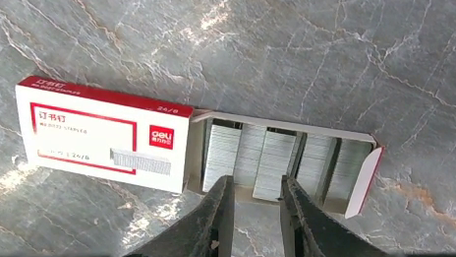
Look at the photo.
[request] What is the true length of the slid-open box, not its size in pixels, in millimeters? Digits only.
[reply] 149
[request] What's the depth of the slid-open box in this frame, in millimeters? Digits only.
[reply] 154
